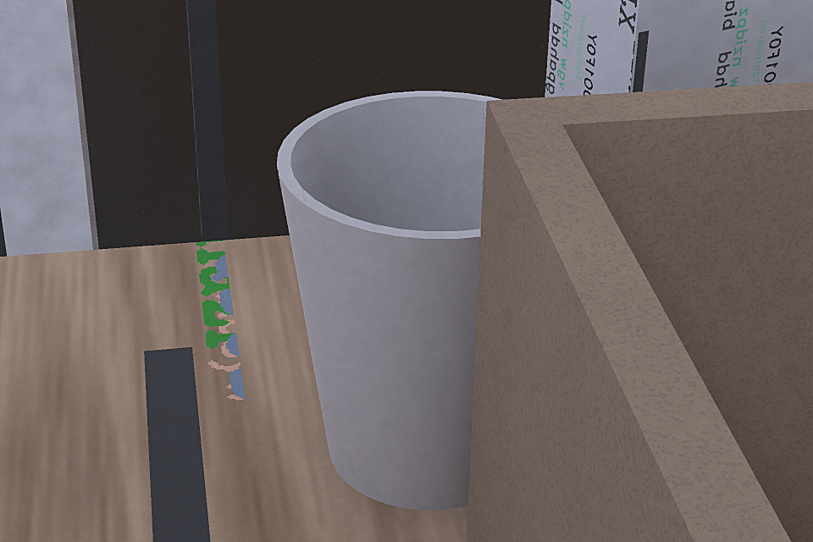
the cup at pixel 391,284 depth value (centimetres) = 32.2
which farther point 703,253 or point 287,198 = point 287,198
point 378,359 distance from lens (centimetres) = 33.7
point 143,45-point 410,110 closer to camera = point 410,110
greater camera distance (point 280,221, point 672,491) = point 280,221
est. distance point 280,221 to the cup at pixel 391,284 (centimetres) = 180.2
